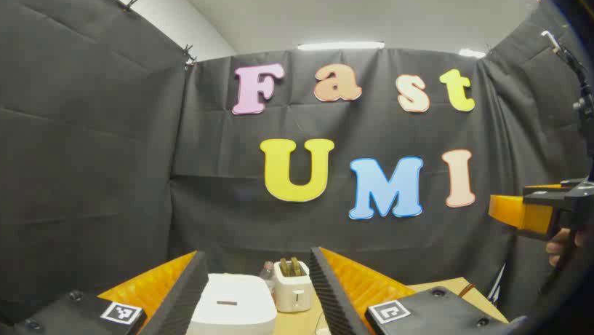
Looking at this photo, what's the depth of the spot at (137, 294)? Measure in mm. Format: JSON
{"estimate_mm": 73}
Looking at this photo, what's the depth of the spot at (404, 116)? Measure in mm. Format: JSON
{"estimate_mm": 1106}
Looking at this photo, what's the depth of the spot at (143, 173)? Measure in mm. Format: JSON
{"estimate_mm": 973}
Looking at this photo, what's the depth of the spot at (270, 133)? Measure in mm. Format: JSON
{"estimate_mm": 1199}
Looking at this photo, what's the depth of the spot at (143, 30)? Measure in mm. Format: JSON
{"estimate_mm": 896}
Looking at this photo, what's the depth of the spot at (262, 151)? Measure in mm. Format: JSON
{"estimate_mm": 1183}
